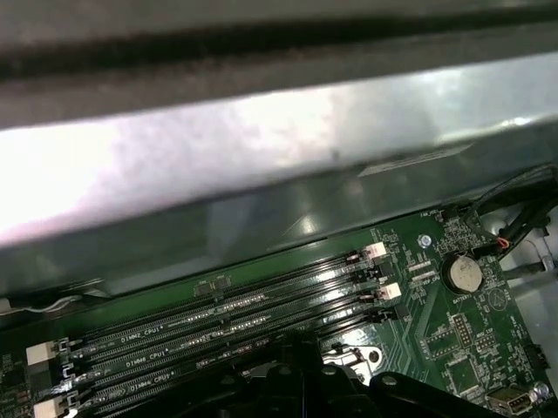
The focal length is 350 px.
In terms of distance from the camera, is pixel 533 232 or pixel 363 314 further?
pixel 533 232

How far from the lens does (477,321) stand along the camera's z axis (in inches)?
7.51

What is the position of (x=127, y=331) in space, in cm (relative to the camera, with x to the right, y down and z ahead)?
(-6.6, 5.2, 15.1)

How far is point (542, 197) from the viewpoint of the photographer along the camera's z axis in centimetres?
23.1

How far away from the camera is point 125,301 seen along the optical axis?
0.154 m

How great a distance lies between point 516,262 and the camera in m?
0.226

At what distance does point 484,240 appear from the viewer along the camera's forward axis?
0.205 metres

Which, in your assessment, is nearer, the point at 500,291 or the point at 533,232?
the point at 500,291

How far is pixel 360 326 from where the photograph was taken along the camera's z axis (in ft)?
0.572

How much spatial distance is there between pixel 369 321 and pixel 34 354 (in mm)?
146

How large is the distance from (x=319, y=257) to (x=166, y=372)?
89mm

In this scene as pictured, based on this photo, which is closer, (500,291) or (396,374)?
(396,374)

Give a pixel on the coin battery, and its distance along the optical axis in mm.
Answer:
(462, 273), 189 mm

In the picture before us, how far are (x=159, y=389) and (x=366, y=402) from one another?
0.101m

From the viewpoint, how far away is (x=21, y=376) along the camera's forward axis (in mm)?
140

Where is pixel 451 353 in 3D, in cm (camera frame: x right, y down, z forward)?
(9.2, 7.5, 18.3)

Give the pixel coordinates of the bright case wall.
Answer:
(261,131)

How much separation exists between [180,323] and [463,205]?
0.168 m

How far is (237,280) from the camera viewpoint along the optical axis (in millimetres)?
167
